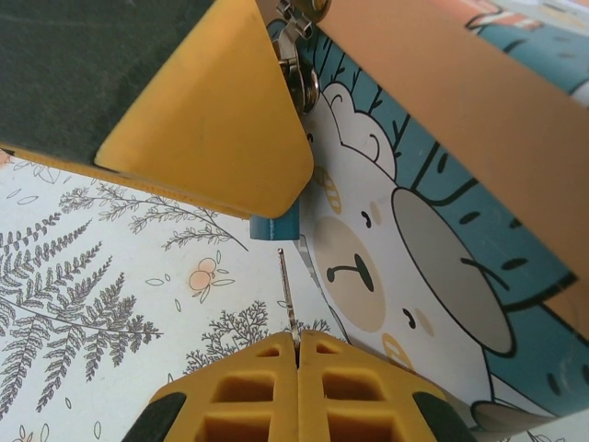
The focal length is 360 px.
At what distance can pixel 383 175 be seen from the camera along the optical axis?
0.215ft

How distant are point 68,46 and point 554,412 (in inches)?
3.25

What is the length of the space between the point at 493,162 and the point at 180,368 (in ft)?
0.458

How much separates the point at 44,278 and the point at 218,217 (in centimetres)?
9.2

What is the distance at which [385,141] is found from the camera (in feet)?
0.207

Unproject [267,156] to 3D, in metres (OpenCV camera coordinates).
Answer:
(-0.005, -0.012, 0.068)

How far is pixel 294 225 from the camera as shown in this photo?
0.084 metres

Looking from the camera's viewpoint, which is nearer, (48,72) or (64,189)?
(48,72)

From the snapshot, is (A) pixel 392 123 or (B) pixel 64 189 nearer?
(A) pixel 392 123

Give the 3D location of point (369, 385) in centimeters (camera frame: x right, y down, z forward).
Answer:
(1.5, 3.3, 7.2)

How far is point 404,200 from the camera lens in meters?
0.062

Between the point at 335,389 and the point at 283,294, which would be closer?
the point at 335,389

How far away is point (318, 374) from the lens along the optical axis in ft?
0.232

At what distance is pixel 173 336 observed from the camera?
0.502 feet

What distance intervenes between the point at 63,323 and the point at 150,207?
6.8cm

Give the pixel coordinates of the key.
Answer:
[286,290]

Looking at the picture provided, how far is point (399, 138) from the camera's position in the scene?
6.0cm

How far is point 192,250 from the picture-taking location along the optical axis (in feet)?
0.575
